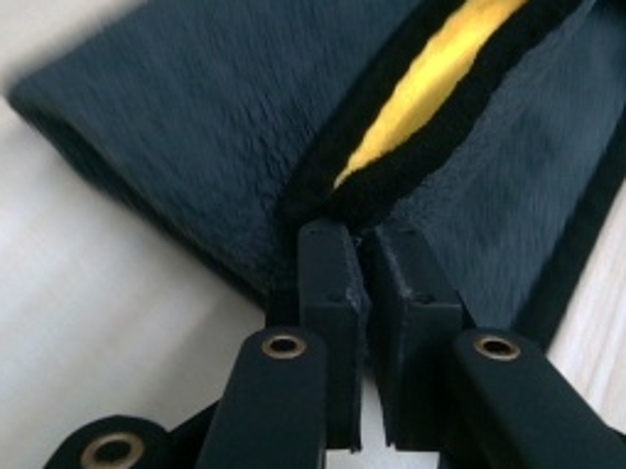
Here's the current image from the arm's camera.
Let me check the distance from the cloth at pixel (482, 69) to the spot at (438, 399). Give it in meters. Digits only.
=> 0.086
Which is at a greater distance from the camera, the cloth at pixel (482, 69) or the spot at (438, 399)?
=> cloth at pixel (482, 69)
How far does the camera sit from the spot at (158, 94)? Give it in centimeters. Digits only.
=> 15.4
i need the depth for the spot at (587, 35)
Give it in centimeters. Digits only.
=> 19.9
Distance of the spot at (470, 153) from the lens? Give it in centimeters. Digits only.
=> 13.5
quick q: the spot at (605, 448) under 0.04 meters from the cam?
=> no
